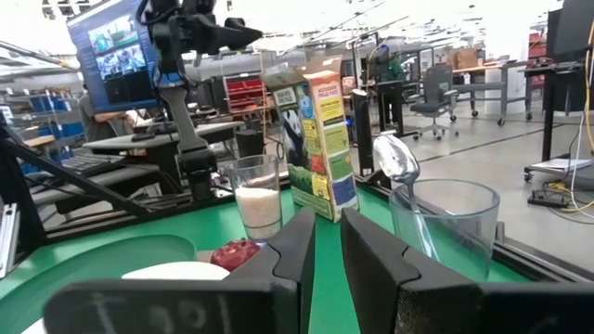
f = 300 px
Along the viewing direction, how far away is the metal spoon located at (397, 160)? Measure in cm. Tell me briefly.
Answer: It's 31 centimeters away.
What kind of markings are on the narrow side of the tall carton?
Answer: It has stacked colored panels with printed text, including yellow, green and blue ones.
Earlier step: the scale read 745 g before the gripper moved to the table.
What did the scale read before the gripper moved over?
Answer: The scale read 745 g.
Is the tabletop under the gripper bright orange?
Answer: No, the tabletop is green.
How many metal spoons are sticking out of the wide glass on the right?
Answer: There is one metal spoon in it.
